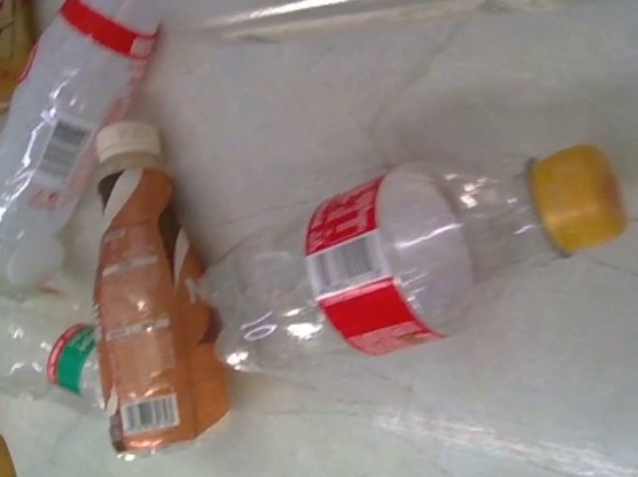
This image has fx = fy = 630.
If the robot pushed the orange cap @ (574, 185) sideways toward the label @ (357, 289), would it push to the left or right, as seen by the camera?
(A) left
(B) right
A
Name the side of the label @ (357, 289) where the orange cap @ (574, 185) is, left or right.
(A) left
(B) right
B
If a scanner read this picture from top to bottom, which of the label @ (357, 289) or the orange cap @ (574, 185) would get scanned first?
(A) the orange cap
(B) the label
A
